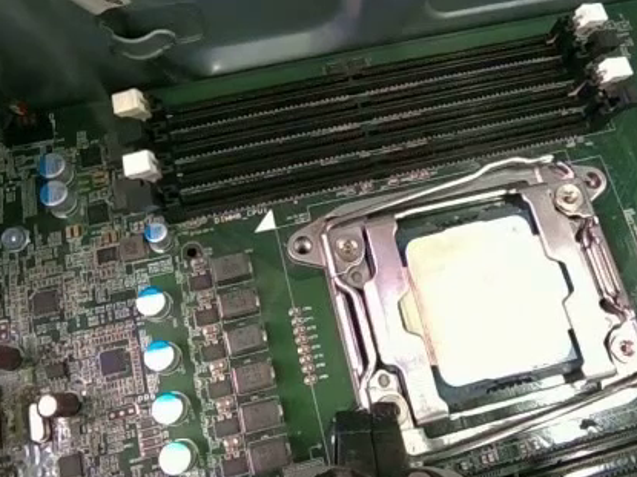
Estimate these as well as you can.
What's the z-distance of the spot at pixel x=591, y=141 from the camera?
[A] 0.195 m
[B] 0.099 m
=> [A]
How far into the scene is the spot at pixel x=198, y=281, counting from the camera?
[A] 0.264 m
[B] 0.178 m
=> [B]
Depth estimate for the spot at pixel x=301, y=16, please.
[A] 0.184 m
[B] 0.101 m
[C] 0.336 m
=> [A]
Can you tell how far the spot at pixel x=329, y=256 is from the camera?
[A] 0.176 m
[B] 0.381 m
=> [A]
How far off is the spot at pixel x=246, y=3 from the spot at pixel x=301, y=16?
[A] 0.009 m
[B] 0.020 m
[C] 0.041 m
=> [B]
